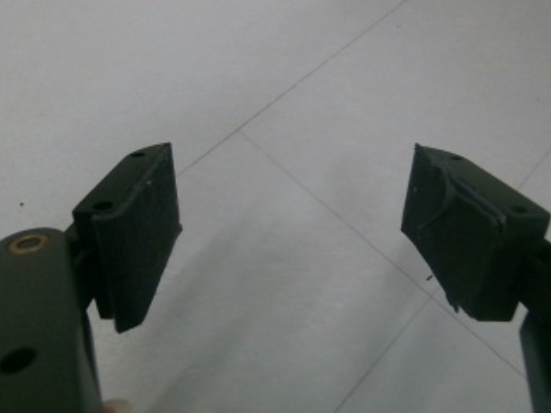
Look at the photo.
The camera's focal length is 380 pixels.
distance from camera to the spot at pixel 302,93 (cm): 15.9
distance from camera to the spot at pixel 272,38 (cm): 17.2
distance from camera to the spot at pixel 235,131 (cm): 15.0
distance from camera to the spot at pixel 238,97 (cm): 15.7
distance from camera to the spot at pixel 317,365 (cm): 11.2
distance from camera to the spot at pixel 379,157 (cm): 14.5
